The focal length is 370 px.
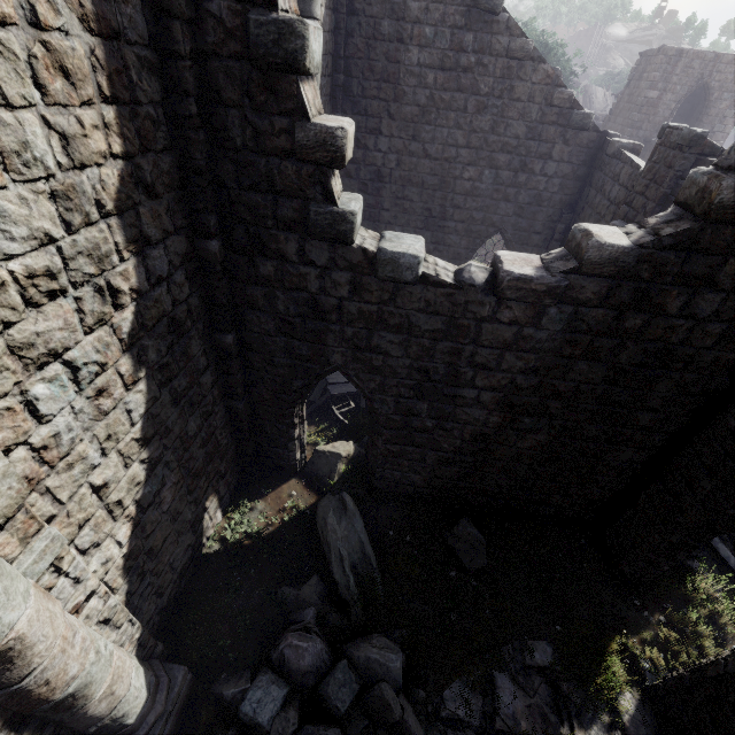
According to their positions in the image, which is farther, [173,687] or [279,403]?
[279,403]

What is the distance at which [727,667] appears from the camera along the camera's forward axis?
17.7 feet

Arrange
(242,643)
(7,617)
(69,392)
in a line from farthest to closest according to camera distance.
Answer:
(242,643) → (69,392) → (7,617)

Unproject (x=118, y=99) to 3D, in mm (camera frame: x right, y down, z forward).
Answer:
(-2459, -2652, 3635)

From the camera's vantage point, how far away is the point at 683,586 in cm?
809

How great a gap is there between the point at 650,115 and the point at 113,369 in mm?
33476

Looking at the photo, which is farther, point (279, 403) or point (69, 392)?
point (279, 403)

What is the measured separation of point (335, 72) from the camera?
447 inches

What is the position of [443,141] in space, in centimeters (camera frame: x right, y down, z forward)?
(255, -754, 1227)

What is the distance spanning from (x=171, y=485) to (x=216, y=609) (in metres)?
2.66

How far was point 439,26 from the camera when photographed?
34.8 ft

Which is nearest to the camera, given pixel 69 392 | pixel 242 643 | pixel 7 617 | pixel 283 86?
pixel 7 617

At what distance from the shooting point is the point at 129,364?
173 inches

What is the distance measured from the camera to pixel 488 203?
522 inches

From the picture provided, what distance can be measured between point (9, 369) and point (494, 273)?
571 centimetres

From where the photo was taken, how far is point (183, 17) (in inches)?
154

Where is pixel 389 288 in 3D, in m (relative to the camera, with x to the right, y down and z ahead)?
(0.35, -1.23, 5.73)

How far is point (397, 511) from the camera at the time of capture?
899cm

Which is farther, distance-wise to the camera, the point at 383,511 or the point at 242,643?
the point at 383,511

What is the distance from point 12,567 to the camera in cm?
283

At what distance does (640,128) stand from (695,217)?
27876 millimetres

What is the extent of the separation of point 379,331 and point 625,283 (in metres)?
3.66

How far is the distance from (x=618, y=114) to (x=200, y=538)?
119 feet
